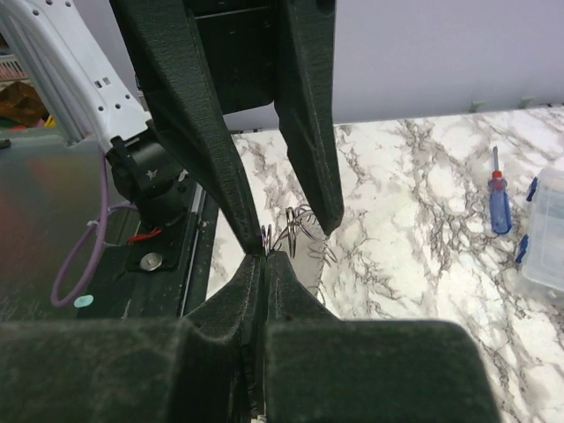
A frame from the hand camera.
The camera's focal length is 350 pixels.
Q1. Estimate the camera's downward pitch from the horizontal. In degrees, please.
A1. 44

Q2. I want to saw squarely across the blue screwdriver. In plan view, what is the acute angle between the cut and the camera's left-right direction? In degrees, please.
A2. 23

